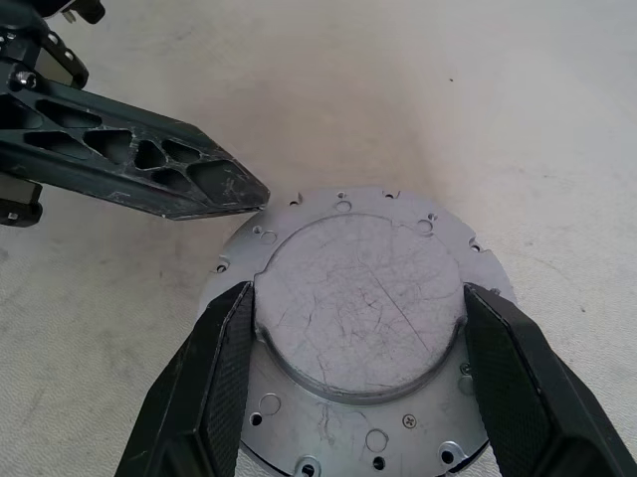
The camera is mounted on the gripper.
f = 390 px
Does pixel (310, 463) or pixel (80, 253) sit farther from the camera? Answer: Pixel (80, 253)
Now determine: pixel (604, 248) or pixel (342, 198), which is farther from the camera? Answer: Pixel (604, 248)
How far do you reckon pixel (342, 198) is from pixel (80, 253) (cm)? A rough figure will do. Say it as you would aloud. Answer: Twelve centimetres
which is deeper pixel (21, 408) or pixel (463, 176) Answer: Pixel (463, 176)
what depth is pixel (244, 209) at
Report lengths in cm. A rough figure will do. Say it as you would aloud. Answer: Twelve centimetres
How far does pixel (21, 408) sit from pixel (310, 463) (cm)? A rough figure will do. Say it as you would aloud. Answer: Eleven centimetres
